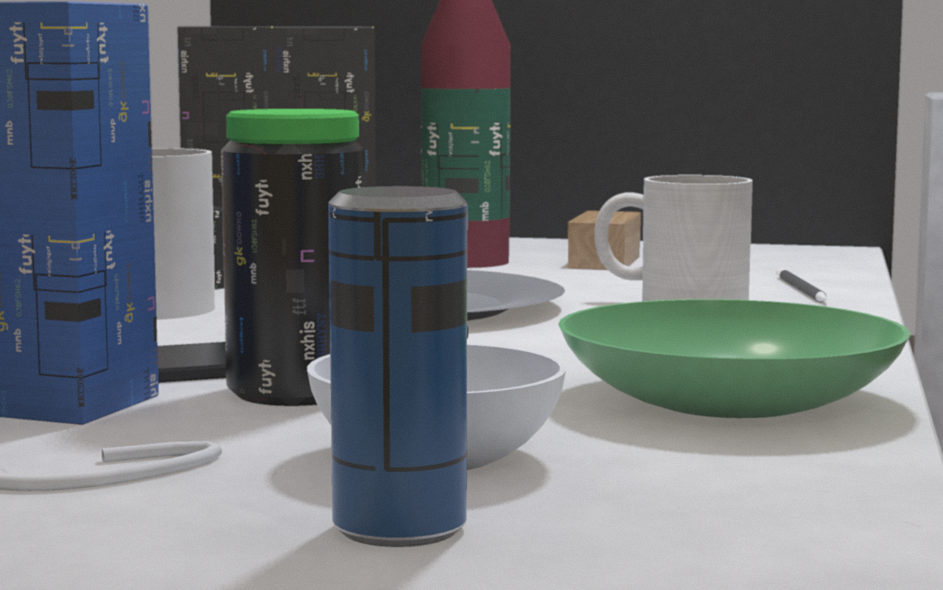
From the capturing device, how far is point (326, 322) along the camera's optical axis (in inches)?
34.12

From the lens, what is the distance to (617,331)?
943 millimetres

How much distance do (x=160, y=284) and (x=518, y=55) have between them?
55.9 centimetres

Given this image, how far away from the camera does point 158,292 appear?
1.138m

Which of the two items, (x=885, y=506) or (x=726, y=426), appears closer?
(x=885, y=506)

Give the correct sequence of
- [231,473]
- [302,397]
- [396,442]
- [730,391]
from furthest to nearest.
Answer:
[302,397] > [730,391] > [231,473] > [396,442]

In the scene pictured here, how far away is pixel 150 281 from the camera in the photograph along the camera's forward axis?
88.3cm

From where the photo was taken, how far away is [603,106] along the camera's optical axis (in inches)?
61.93

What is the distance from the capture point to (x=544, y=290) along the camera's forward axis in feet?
3.909

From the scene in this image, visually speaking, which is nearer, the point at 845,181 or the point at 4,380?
the point at 4,380

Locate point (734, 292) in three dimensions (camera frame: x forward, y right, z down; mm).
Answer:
(1171, 186, -2)

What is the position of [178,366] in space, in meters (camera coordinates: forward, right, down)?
(0.938, -0.166, 0.040)

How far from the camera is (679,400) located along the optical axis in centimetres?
82.7

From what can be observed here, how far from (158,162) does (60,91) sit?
0.319 meters

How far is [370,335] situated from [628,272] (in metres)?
0.610

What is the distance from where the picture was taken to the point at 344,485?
0.635 m

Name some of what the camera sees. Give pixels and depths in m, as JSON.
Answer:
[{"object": "bowl", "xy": [733, 338], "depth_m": 0.959}, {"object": "jar", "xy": [281, 244], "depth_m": 0.855}]

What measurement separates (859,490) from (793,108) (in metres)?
0.873
